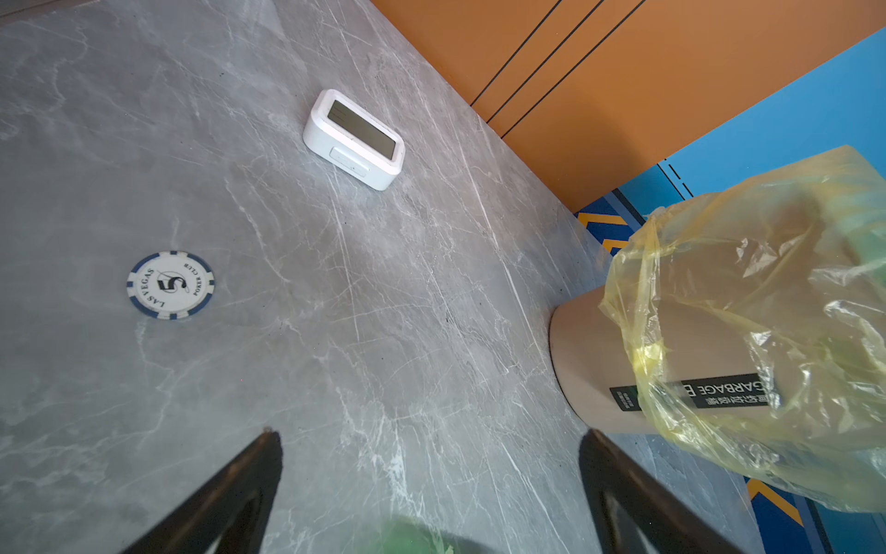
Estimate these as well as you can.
To place the poker chip at the bagged bin at (x=761, y=260), the robot would have to move it horizontally to the right in the image.
Pushing the poker chip to the white timer moves it, in depth from the camera, farther
Vertical direction in the photo, the white timer to the bagged bin at (x=761, y=260): down.
The poker chip lies, in relation to the white timer, on the left side of it in the image.
The white timer is the target; the vertical direction the poker chip needs to travel in the image is up.
